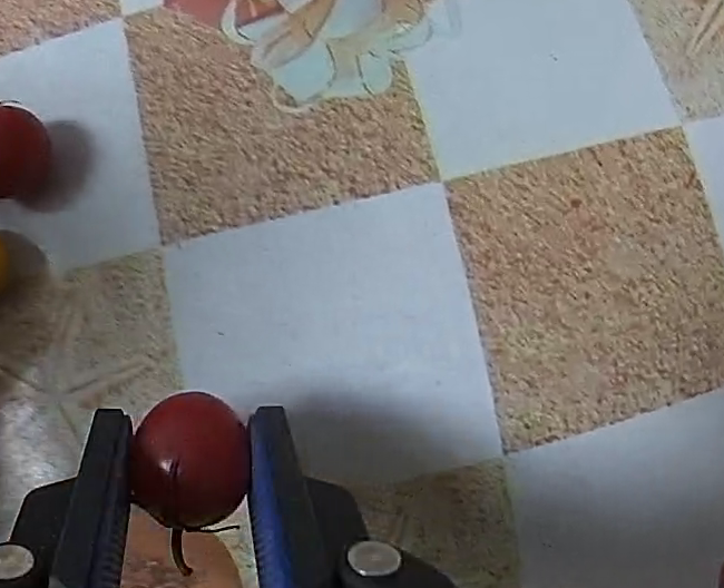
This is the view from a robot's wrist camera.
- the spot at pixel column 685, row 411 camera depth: 14.7 cm
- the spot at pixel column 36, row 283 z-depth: 15.0 cm
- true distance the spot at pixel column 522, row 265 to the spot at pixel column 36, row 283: 11.4 cm
